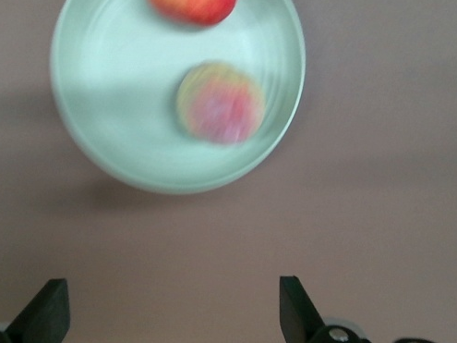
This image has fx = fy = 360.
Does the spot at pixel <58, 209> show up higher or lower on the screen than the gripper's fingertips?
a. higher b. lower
a.
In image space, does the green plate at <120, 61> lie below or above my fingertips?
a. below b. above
b.
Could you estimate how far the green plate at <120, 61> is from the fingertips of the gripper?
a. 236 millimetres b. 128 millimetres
a.
